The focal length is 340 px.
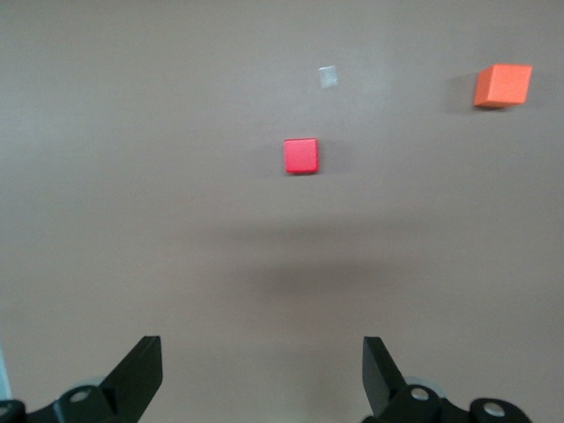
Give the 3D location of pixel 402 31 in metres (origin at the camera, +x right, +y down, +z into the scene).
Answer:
(0.173, -0.271, 0.500)

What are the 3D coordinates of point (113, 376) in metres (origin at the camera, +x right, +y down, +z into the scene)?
(-0.058, 0.055, 0.115)

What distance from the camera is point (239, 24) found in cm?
52.0

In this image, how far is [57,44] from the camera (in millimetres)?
554

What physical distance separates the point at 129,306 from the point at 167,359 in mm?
126

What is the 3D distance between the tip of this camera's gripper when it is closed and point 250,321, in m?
0.478

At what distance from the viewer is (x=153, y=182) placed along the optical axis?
58.6 cm

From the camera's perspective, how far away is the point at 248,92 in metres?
0.540

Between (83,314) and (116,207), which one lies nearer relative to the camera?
(116,207)

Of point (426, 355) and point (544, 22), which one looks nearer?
point (544, 22)

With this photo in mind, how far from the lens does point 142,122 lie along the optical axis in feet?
1.857

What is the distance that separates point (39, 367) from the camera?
0.690 metres

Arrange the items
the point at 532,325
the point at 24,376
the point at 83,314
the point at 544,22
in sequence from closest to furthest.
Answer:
the point at 544,22, the point at 532,325, the point at 83,314, the point at 24,376

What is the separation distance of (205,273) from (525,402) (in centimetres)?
61.1

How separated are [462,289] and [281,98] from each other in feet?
1.424

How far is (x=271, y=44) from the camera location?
0.521 metres

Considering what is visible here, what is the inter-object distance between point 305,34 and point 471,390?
2.191ft

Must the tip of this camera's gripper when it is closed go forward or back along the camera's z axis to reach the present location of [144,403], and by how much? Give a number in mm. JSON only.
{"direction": "back", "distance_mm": 34}

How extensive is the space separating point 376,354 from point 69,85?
2.124 feet

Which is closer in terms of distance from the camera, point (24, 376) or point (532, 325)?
point (532, 325)

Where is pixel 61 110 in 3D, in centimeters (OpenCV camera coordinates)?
(-38.0, -17.8, 57.6)

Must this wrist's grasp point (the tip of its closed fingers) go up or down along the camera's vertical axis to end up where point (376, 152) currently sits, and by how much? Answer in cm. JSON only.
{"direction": "up", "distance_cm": 16.2}

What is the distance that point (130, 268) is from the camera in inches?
24.56

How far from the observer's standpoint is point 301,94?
0.532m

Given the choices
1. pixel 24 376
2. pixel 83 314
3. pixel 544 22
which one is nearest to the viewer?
pixel 544 22

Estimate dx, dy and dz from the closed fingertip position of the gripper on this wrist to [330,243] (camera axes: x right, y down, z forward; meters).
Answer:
(0.088, -0.014, 0.412)

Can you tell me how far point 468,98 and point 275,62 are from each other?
0.297m
